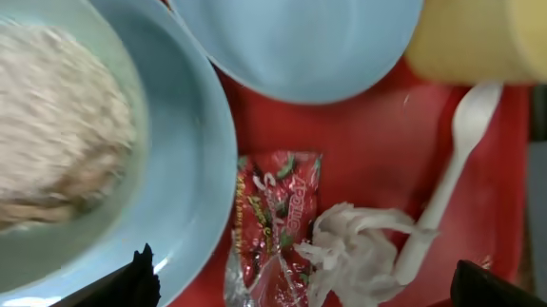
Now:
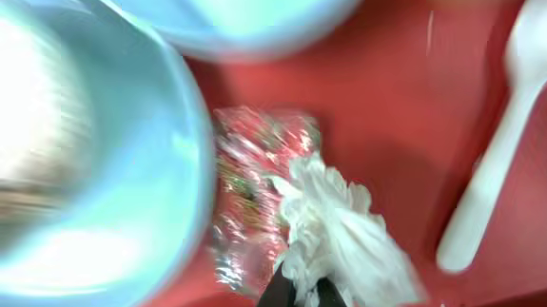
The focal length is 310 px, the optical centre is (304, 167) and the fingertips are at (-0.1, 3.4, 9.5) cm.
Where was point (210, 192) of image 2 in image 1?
[232, 209]
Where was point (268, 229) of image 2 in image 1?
[275, 252]
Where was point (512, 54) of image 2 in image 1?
[454, 127]
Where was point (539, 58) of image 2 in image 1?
[470, 132]
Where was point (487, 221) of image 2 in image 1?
[430, 244]
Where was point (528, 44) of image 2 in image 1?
[464, 121]
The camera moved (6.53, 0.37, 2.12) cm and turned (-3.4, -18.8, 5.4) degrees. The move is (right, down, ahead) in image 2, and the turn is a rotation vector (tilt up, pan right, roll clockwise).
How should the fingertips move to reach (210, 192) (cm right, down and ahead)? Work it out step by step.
In image 1: (232, 209)
Lens distortion: small
Without the rotation = (232, 209) rotated by (3.4, 18.8, -5.4) degrees = (338, 191)
Disparity in x = 338 - 210 = 128 px
Pixels from centre = 338 - 304 = 34 px
Depth = (focal length * move right - pixels from centre * move ahead) / disparity = (310 * 6.53 - 34 * 2.12) / 128 = (2024.3 - 72.08) / 128 = 1952.22 / 128 = 15.3 cm
Right of the camera = (x - centre x) * depth / focal length = (210 - 304) * 15.3 / 310 = -4.6 cm
Down from the camera = (y - centre y) * depth / focal length = (192 - 167) * 15.3 / 310 = 1.2 cm
Offset = (right, down, depth) - fingertips = (-4.6, 1.2, 15.3) - (-0.1, 3.4, 9.5) = (-4.5, -2.2, 5.8) cm
Is that point where the fingertips would close? no
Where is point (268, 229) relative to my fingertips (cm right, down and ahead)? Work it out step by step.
In image 1: (275, 252)
Lens distortion: small
Without the rotation = (275, 252) rotated by (3.4, 18.8, -5.4) degrees = (385, 232)
Disparity in x = 385 - 268 = 117 px
Pixels from centre = 385 - 304 = 81 px
Depth = (focal length * move right - pixels from centre * move ahead) / disparity = (310 * 6.53 - 81 * 2.12) / 117 = (2024.3 - 171.72) / 117 = 1852.58 / 117 = 15.8 cm
Right of the camera = (x - centre x) * depth / focal length = (268 - 304) * 15.8 / 310 = -1.8 cm
Down from the camera = (y - centre y) * depth / focal length = (229 - 167) * 15.8 / 310 = 3.2 cm
Offset = (right, down, depth) - fingertips = (-1.8, 3.2, 15.8) - (-0.1, 3.4, 9.5) = (-1.7, -0.2, 6.3) cm
Is that point where the fingertips would close? no
